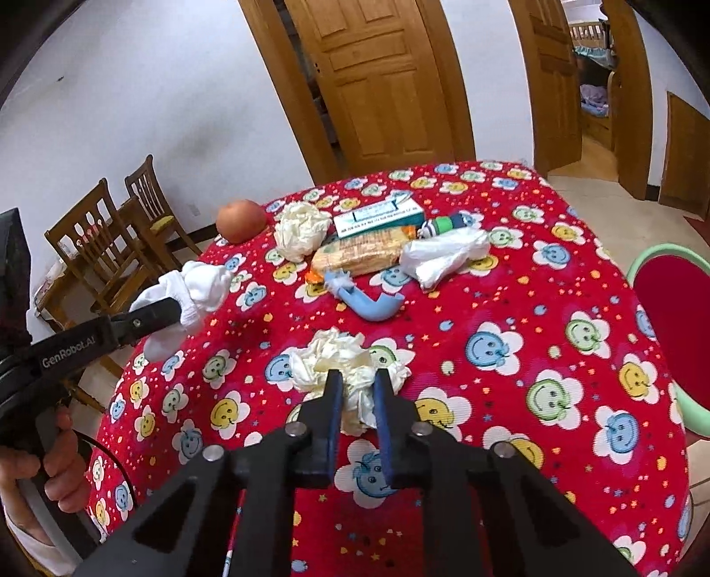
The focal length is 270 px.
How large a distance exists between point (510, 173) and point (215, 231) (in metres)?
2.247

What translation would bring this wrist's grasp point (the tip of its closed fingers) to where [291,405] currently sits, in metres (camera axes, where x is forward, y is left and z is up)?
(0.039, 0.043, -0.027)

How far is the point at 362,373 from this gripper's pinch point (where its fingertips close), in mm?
8

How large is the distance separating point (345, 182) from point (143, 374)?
407mm

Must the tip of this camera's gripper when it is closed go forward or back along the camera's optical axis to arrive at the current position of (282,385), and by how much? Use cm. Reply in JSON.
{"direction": "forward", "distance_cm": 5.2}

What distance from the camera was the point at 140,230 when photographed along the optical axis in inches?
45.28

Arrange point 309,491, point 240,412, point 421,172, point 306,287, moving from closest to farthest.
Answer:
point 309,491, point 240,412, point 306,287, point 421,172

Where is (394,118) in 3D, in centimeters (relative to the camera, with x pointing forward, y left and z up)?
(137.9, -23.9, 118.0)

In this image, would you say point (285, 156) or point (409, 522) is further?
point (285, 156)

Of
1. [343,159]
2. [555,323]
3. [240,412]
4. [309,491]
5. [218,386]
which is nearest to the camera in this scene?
[309,491]

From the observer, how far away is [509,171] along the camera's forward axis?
0.316 metres

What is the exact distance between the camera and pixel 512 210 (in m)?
0.249

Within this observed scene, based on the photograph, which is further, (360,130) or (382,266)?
(360,130)

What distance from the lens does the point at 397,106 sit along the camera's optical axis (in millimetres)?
1307

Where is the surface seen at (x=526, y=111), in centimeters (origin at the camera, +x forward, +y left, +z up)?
(91.6, -88.2, 102.0)

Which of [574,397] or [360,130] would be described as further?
[360,130]

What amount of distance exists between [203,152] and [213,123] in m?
0.251

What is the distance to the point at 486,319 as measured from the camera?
0.171m

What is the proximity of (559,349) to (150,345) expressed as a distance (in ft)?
0.894

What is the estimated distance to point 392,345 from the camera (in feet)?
0.593

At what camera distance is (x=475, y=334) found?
167 mm

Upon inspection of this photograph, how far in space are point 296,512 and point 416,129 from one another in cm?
179.6

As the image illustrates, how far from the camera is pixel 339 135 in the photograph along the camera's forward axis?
1605 mm

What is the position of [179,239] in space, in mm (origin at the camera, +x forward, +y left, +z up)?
(2146, 1686, 655)

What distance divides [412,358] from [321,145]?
1697 millimetres

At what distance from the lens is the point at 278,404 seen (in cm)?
17.2

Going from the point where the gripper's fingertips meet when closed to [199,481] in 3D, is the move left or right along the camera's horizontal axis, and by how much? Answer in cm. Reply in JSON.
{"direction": "left", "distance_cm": 4.2}
